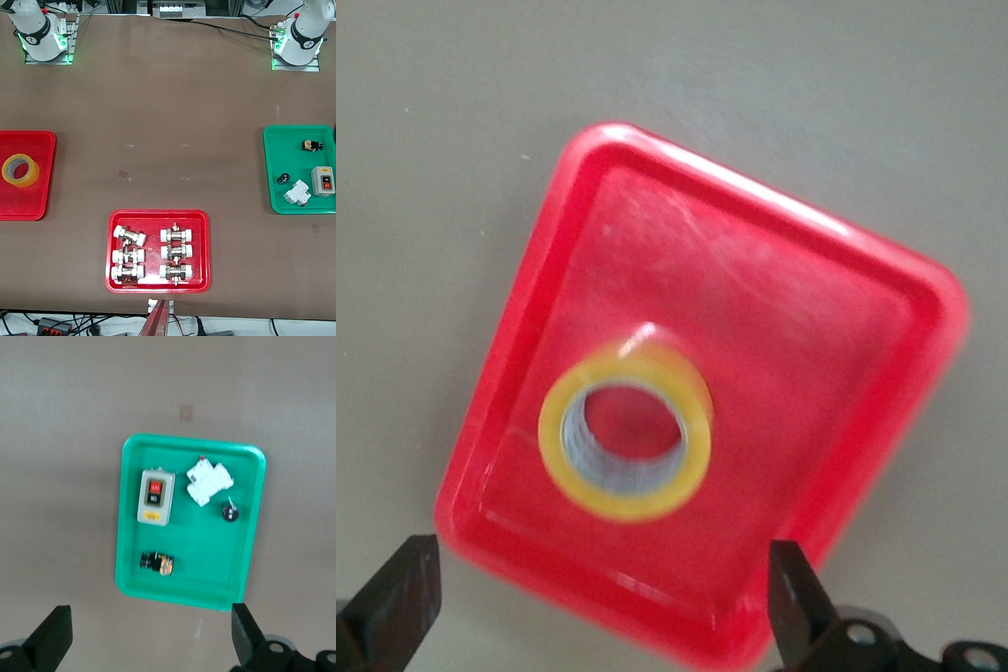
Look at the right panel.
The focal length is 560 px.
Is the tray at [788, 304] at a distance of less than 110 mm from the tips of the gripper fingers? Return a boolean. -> false
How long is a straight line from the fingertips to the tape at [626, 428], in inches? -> 9.7
